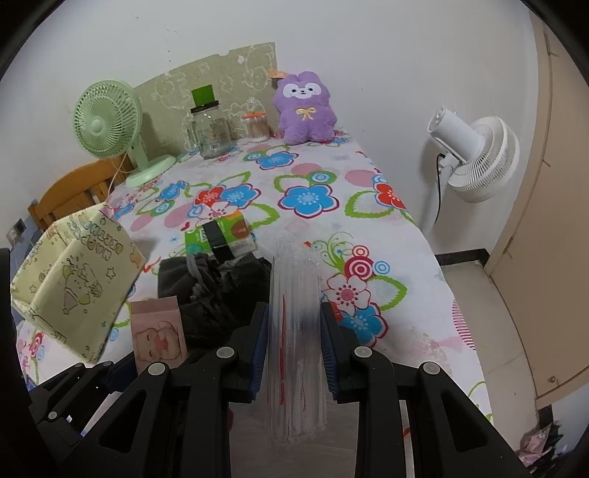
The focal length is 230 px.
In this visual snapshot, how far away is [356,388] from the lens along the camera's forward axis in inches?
2.53

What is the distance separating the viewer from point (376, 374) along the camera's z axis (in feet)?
0.210

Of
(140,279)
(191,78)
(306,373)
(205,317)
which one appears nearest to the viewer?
(306,373)

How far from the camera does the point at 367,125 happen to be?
1.887ft

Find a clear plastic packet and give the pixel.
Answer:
(294, 331)

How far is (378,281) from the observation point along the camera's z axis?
190 mm

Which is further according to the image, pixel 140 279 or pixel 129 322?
pixel 140 279

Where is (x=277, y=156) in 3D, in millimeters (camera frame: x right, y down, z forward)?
(-32, -198, 438)

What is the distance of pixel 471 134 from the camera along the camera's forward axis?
39.3 cm

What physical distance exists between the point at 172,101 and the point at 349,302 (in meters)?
0.713

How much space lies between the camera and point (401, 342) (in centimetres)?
14.6

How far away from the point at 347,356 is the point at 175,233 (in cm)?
28.9

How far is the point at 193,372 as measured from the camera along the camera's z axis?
69mm

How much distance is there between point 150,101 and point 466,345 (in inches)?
34.02

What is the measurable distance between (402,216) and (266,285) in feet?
0.628

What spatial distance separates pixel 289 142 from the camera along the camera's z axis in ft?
1.566

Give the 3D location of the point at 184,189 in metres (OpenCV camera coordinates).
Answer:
(-0.208, -0.121, 0.391)

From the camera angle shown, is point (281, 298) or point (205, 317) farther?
point (205, 317)
